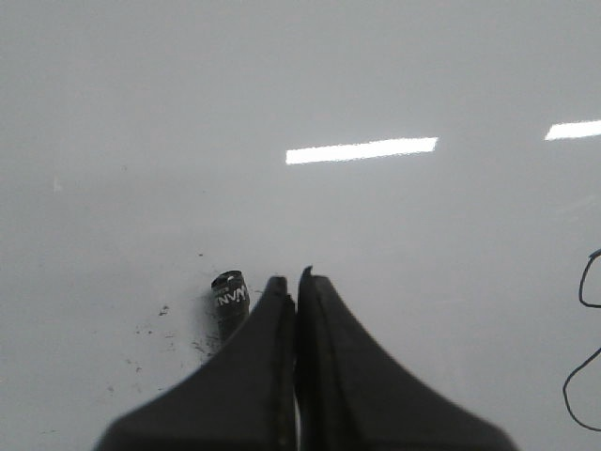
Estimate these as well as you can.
Which has the larger depth value, the spot at pixel (x=328, y=325) or the spot at pixel (x=293, y=174)?
Comparing the spot at pixel (x=328, y=325) with the spot at pixel (x=293, y=174), the object at greater depth is the spot at pixel (x=293, y=174).

Which has the larger depth value, the spot at pixel (x=47, y=65) or the spot at pixel (x=569, y=352)?
Comparing the spot at pixel (x=47, y=65) with the spot at pixel (x=569, y=352), the object at greater depth is the spot at pixel (x=569, y=352).

the camera and the spot at pixel (x=449, y=273) less than 200 mm apart?
no

I need to know if the spot at pixel (x=150, y=286) is closer than 400 mm to the camera.
yes

